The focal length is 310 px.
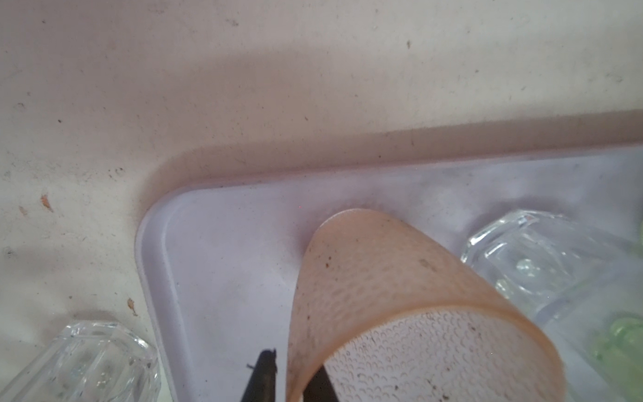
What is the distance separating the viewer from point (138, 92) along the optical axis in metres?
0.119

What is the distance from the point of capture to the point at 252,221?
0.143 m

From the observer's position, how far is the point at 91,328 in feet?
0.500

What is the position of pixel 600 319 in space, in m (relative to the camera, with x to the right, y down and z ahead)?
(0.152, 0.061, 0.191)

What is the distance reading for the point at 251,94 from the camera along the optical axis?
12.5cm

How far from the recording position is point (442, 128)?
0.141 m

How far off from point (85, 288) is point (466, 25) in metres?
0.207

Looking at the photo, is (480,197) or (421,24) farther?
(480,197)

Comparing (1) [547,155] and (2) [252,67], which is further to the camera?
(1) [547,155]

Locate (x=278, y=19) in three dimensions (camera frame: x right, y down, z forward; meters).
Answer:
(-0.017, -0.065, 0.117)

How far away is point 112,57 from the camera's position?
0.374ft

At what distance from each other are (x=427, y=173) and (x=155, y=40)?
4.92 inches

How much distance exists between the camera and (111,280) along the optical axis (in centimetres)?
14.8

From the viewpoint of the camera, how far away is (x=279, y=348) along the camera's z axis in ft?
0.570

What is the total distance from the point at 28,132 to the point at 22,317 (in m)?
0.097

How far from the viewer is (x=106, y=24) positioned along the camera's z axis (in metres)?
0.110

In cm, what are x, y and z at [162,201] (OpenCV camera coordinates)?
(-6.9, 0.0, 12.7)

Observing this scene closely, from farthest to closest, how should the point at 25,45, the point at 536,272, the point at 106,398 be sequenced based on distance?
the point at 536,272 > the point at 106,398 > the point at 25,45

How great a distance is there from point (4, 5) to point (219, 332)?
16.2cm

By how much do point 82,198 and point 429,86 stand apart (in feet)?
0.524

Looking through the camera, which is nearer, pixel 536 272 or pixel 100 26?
pixel 100 26

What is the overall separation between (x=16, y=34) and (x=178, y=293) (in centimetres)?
12.2

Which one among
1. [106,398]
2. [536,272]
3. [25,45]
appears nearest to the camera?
[25,45]
